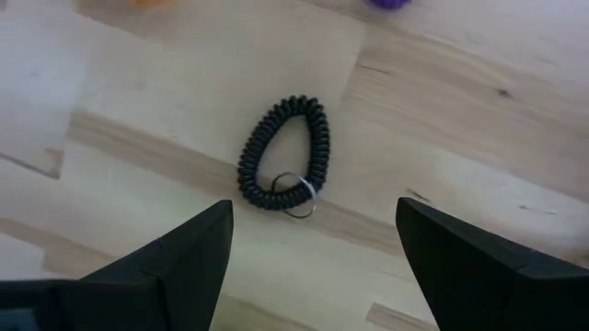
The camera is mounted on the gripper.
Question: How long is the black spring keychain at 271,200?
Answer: Approx. 5.7 cm

